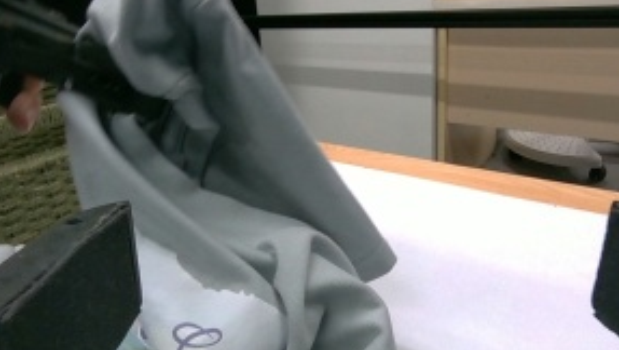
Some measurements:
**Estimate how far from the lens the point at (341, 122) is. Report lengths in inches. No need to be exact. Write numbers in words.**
sixty-nine inches

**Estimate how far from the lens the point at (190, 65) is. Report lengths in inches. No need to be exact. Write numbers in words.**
eight inches

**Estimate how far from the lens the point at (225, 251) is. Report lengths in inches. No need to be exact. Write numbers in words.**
eight inches

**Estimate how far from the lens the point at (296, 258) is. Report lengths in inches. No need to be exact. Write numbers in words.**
eight inches

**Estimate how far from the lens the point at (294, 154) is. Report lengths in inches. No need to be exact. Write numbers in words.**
nine inches

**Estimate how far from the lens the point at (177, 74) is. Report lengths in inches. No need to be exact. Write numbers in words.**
eight inches

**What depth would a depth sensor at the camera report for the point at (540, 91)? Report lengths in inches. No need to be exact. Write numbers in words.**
fifty-three inches

